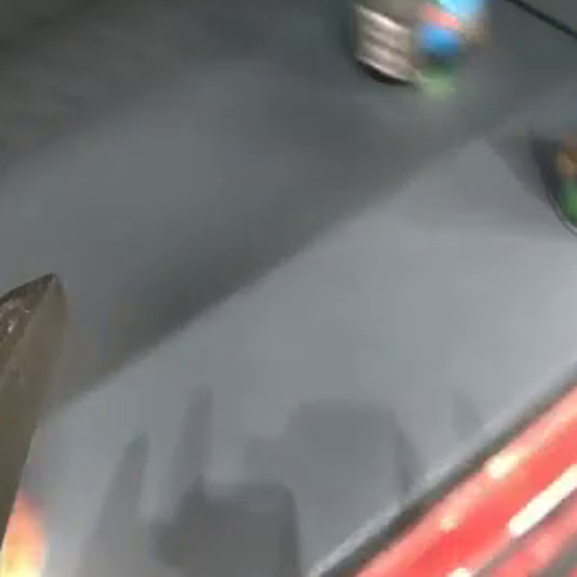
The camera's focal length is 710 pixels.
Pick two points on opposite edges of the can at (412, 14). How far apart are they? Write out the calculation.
True span ≈ 6.9 cm
Edges: (356, 14), (486, 14)
Apparent span = 486 − 356 = 130 px
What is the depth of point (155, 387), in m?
0.293
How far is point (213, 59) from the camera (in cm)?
39.4
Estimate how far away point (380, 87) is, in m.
0.380
